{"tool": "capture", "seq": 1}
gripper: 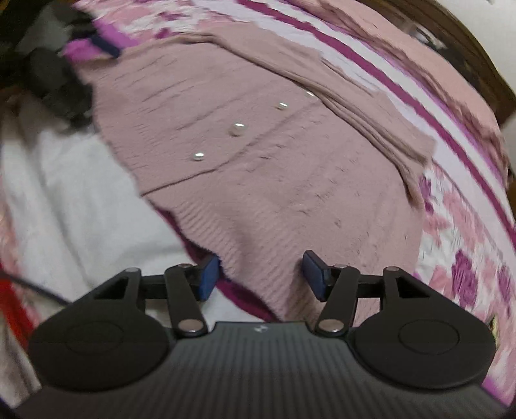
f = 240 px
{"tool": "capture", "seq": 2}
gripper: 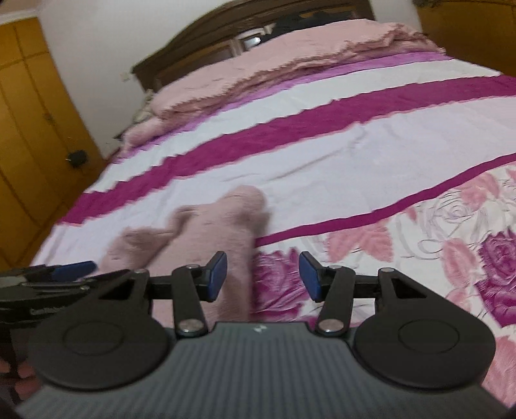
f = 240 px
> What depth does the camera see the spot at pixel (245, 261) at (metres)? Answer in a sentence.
The camera is 0.170 m from the spot at pixel (245, 261).
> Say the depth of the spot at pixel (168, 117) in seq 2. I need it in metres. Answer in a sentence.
The spot at pixel (168, 117) in seq 2 sits about 0.980 m away.
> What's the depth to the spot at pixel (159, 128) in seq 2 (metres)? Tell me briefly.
Roughly 0.992 m from the viewpoint.
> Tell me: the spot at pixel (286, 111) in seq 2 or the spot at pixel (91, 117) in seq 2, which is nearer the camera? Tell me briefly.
Looks like the spot at pixel (286, 111) in seq 2.
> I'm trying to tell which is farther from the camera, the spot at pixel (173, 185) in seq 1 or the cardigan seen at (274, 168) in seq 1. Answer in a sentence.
I think the cardigan seen at (274, 168) in seq 1.
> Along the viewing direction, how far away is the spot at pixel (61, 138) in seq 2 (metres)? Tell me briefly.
About 1.730 m from the camera.
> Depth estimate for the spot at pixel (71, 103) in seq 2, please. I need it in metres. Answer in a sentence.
Its depth is about 1.875 m.
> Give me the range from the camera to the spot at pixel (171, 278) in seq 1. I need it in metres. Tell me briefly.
Approximately 0.083 m.
